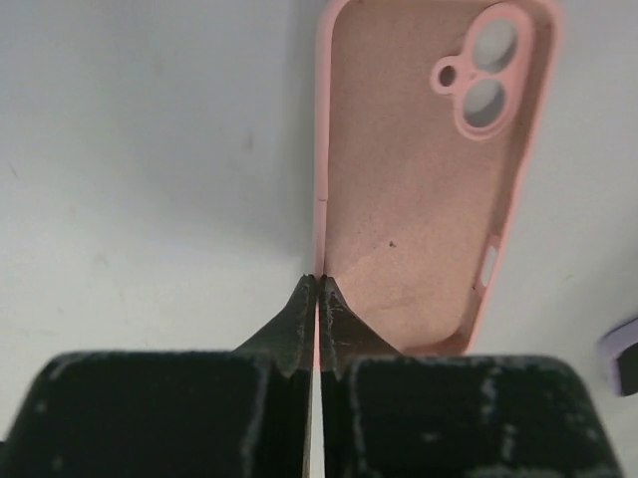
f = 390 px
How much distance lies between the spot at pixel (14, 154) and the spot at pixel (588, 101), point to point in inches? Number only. 7.8
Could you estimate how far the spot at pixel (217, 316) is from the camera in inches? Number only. 6.5
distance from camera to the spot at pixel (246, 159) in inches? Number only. 5.2
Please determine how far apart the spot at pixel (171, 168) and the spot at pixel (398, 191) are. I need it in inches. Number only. 3.2
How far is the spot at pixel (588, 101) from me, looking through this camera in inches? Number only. 5.7
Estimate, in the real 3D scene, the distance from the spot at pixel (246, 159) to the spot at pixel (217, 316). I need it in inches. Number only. 2.7
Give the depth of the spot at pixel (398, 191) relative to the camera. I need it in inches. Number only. 5.8
